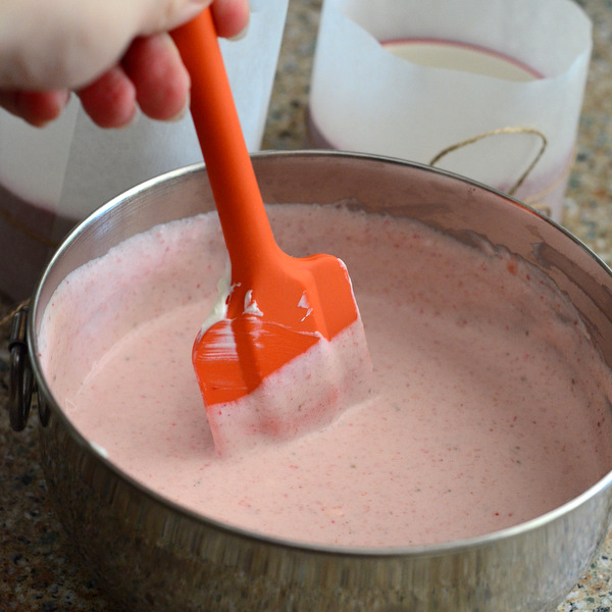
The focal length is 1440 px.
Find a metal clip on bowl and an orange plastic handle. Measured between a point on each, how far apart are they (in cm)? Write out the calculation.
Metal clip on bowl: at (21, 376), depth ≈ 46.3 cm
Orange plastic handle: at (224, 149), depth ≈ 48.1 cm
Gap across the image ≈ 9.9 cm
Depth gap = 48.1 − 46.3 = 1.8 cm
Distance = √(gap across the image² + depth gap²) = √(9.9² + 1.8²) = 10.1 cm
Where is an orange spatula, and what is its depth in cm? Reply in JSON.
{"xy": [264, 291], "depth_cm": 51.1}
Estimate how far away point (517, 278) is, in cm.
55.7
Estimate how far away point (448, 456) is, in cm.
52.3
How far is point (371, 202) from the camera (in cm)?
56.8
